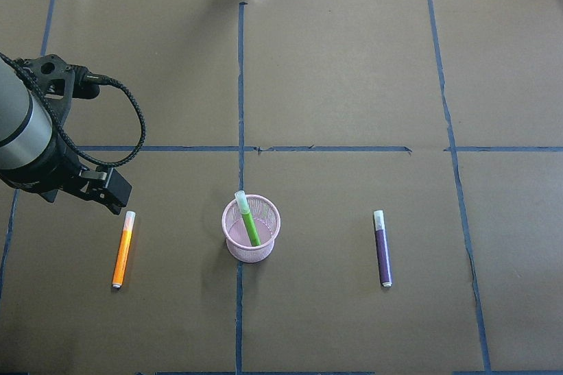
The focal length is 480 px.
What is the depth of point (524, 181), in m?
0.88
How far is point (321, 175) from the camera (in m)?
0.88
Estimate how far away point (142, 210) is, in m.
0.86
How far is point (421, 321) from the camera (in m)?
0.79
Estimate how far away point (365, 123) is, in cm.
92.2
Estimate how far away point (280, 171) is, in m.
0.89
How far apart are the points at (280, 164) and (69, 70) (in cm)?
46.8
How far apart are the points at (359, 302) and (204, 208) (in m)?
0.31
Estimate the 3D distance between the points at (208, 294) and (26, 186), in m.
0.39
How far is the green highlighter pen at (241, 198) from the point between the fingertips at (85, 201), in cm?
23.8
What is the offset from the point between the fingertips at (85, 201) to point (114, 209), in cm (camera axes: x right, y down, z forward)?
4.6, 1.1, -2.5
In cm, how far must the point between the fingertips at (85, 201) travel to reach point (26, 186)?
13.8
